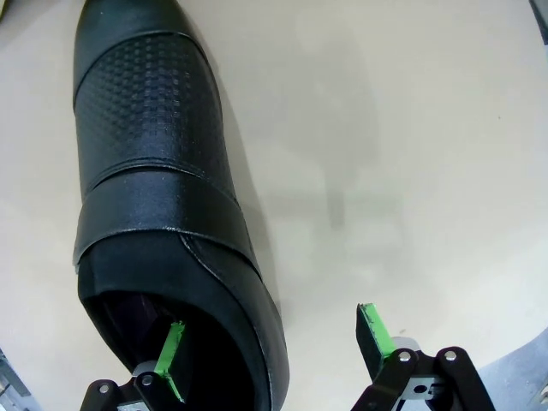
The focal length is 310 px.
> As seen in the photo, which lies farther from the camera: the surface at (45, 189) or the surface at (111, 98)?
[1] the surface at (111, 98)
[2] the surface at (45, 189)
2
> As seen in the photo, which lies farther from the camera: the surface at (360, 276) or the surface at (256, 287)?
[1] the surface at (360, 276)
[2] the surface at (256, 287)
1
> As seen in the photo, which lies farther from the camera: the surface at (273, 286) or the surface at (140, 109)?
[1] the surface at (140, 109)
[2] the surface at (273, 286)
2
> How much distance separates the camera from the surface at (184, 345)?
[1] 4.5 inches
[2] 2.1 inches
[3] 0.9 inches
1
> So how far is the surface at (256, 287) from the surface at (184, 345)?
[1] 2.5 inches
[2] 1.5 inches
2
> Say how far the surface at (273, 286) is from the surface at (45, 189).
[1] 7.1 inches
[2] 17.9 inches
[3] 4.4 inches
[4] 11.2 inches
1
